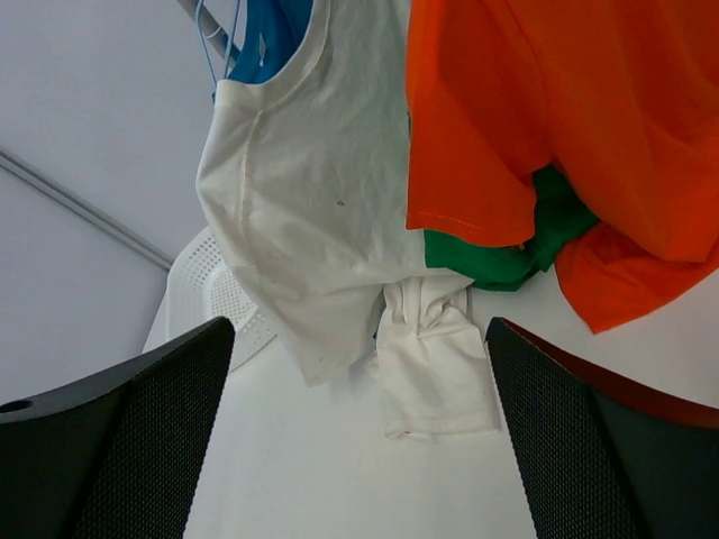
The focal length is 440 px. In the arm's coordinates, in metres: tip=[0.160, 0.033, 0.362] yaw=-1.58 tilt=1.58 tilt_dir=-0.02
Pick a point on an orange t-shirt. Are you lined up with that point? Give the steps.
Orange t-shirt: at (600, 89)
Spot straight below the gripper: (597, 509)
Gap right in the picture ~ 0.124 m
Gap up in the picture ~ 0.220 m
Picture right, in the arm's axes = (cos(yaw), sin(yaw)) = (cos(-1.58), sin(-1.58)) = (-0.009, -1.000)
Picture up, in the arm's axes = (-sin(yaw), cos(yaw)) = (1.000, -0.009)
Move = gap right * picture right + gap up * picture up = 0.124 * (-0.009, -1.000) + 0.220 * (1.000, -0.009) = (0.219, -0.126) m
Target = tip + move = (0.160, 0.033) + (0.219, -0.126) = (0.379, -0.093) m
Length of the move = sqrt(0.219**2 + (-0.126)**2) = 0.253 m
Lined up (within 0.02 m)? 0.253 >= 0.02, so no
